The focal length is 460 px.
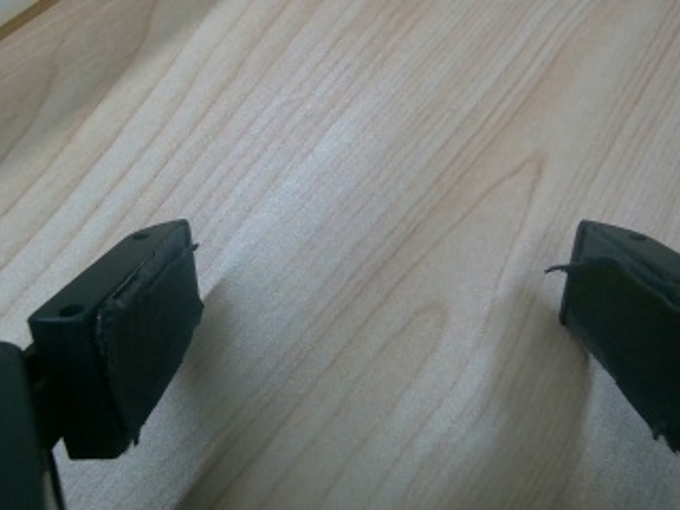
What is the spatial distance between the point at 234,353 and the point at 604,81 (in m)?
0.124

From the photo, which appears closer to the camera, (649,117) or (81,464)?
(81,464)

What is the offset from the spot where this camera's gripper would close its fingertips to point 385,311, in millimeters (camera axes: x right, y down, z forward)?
(-1, 10, -10)

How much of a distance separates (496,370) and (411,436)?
23mm

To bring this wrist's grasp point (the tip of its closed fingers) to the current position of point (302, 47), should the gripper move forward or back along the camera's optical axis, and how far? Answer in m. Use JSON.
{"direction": "forward", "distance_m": 0.023}

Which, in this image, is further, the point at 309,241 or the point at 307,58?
the point at 307,58

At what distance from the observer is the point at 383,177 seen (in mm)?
116

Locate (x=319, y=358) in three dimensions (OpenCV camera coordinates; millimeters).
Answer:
(-4, 22, 98)

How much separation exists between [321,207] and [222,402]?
0.163ft

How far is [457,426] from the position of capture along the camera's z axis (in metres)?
0.092

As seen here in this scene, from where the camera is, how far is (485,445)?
90mm

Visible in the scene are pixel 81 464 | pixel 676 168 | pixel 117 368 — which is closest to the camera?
pixel 117 368

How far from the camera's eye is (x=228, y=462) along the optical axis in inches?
3.54

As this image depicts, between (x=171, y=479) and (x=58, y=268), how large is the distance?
55 mm

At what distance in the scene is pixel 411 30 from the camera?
137mm

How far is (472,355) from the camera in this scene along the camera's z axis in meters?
0.098

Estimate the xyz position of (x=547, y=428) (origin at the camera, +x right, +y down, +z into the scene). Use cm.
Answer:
(4.2, 3.5, 9.1)

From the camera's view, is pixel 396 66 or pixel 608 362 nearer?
pixel 608 362

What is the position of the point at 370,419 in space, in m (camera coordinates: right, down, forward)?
(0.006, 0.033, 0.093)

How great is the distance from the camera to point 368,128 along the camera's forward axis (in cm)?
12.2

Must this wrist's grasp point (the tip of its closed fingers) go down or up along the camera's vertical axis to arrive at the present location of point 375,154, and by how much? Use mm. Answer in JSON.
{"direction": "up", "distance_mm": 28}

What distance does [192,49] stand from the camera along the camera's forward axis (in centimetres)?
13.5

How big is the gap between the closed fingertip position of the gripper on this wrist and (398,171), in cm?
2.4

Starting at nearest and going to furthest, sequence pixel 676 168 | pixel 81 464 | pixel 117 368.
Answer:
1. pixel 117 368
2. pixel 81 464
3. pixel 676 168

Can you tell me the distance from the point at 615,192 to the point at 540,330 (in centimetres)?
4.3

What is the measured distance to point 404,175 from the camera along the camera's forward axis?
116mm

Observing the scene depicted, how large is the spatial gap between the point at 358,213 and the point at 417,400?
0.045 metres
